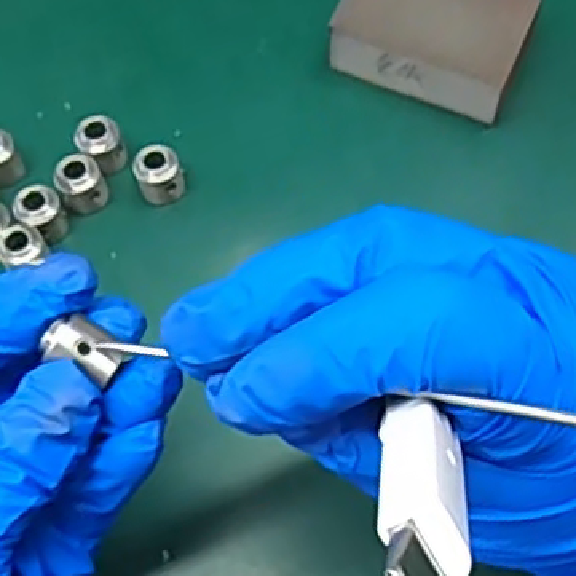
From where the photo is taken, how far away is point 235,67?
0.393 meters

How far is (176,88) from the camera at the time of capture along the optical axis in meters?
0.390

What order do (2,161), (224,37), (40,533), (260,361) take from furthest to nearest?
(224,37) → (2,161) → (40,533) → (260,361)

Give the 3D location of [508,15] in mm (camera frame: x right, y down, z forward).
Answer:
(82, -101, 363)

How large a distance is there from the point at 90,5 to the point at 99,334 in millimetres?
221

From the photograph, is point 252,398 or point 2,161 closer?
point 252,398

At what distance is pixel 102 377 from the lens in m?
0.230

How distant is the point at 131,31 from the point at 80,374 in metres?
0.220

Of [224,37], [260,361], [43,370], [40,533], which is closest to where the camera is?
[260,361]

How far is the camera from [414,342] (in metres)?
0.165

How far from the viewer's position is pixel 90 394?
225 millimetres

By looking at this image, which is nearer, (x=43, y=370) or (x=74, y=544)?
(x=43, y=370)

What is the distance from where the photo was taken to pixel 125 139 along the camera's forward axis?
1.230 ft

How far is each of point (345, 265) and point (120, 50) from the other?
25.0 cm

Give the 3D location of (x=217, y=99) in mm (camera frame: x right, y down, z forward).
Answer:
(-27, -73, 385)

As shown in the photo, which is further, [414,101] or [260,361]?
[414,101]

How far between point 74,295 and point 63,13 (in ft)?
0.709

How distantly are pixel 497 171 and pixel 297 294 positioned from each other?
0.203 metres

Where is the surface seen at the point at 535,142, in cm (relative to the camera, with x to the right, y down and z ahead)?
(9.5, -5.5, 37.1)

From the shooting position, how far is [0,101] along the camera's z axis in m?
0.387

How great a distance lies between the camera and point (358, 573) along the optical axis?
0.297 meters

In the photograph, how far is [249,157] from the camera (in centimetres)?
37.1

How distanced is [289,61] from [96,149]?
3.40 inches
